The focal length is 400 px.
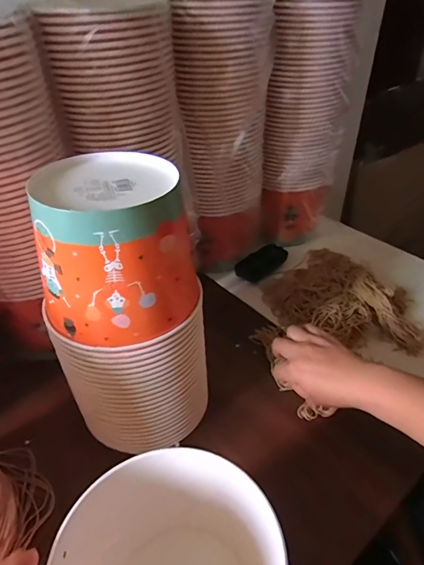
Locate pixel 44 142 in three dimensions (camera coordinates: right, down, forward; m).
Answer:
(-0.180, -0.151, 0.430)

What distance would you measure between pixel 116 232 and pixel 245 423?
0.325m

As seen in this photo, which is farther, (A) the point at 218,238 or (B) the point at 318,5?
(A) the point at 218,238

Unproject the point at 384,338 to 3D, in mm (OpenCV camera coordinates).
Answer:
(265, 86, 614)

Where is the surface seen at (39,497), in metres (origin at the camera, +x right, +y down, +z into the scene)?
(-0.192, 0.241, 0.445)

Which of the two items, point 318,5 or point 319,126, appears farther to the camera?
point 319,126

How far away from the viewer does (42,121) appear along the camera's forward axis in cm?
42.1

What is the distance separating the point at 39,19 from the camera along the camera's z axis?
0.407m

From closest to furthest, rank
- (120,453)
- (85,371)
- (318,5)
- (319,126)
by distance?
1. (85,371)
2. (120,453)
3. (318,5)
4. (319,126)

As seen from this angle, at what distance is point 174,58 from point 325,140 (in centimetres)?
29.4

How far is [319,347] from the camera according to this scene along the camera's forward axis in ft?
1.494

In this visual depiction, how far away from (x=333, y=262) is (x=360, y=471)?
14.18 inches

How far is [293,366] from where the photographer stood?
0.459m

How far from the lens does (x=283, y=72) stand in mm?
607

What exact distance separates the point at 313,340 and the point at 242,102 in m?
0.345

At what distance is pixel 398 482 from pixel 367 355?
0.617ft

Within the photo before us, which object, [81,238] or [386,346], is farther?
[386,346]

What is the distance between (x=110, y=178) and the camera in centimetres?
37.6

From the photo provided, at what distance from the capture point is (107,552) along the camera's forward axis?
370 millimetres

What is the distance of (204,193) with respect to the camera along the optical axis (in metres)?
0.621

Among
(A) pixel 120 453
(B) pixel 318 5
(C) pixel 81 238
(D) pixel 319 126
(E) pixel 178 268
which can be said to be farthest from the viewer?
(D) pixel 319 126

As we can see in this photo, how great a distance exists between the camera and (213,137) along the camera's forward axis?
0.578m

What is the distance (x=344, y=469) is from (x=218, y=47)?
542mm
